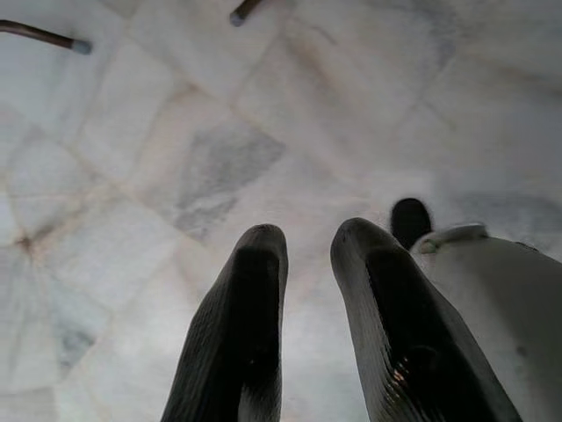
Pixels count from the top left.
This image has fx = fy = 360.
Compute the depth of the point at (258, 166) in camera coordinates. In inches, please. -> 26.7 in.
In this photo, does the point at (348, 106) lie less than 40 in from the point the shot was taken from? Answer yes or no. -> Yes.
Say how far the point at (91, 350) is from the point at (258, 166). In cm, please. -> 55.1 cm.
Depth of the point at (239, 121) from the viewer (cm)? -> 68.4 cm.
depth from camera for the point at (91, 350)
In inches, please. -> 30.9 in.
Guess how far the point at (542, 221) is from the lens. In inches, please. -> 23.5 in.
